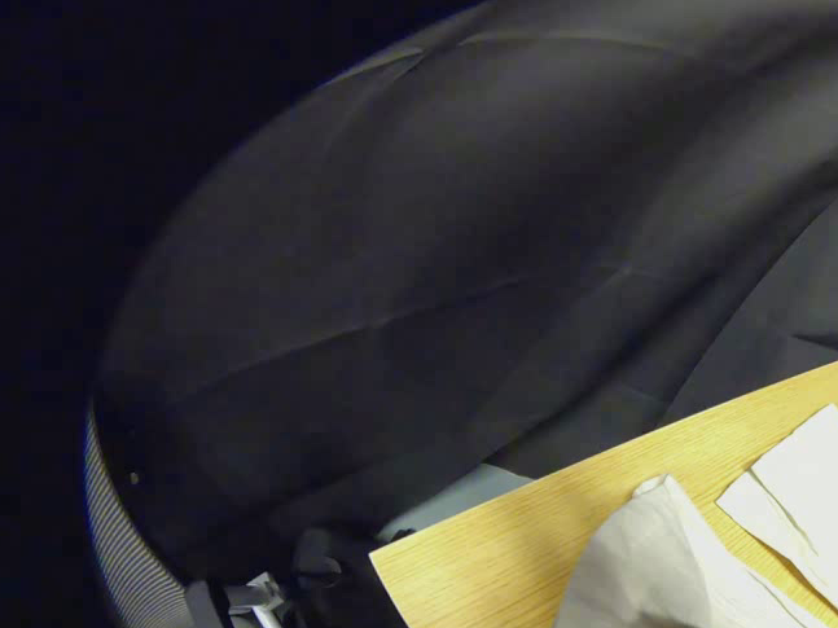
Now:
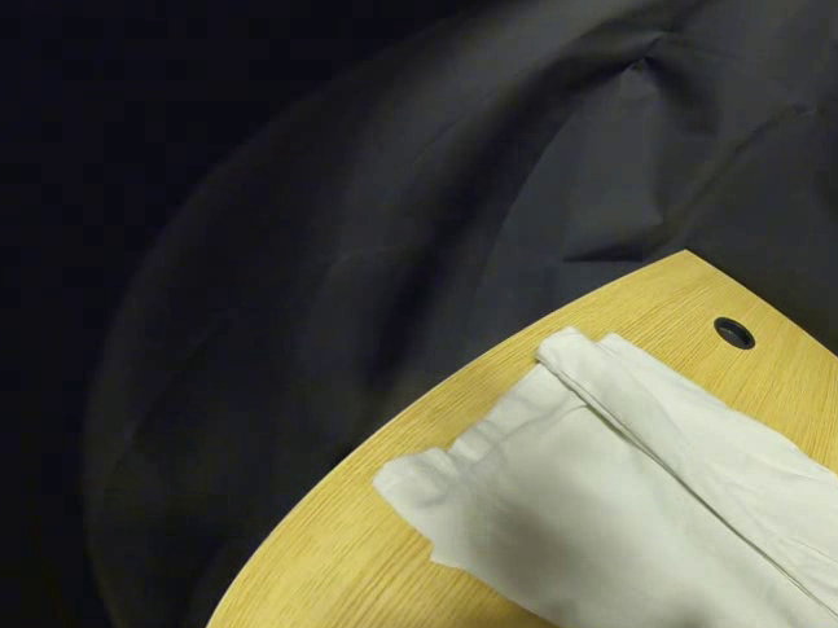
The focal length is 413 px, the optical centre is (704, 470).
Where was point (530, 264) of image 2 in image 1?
[762, 329]
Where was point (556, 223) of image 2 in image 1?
[793, 303]
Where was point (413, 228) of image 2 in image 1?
[678, 267]
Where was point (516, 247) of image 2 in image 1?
[754, 312]
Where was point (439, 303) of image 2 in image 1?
[671, 335]
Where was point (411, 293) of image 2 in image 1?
[652, 319]
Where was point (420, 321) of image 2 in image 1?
[648, 344]
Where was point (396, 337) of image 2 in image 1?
[623, 350]
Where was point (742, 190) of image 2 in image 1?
out of view
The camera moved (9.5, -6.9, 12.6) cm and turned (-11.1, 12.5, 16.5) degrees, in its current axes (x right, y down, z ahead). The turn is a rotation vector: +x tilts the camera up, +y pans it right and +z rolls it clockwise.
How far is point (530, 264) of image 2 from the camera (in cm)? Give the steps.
Same point in image 1: (762, 329)
Lens distortion: too large to triangulate
Estimated depth ≈ 44.5 cm
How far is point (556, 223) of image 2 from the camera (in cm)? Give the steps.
Same point in image 1: (793, 303)
Lens distortion: too large to triangulate
Estimated depth ≈ 40.7 cm
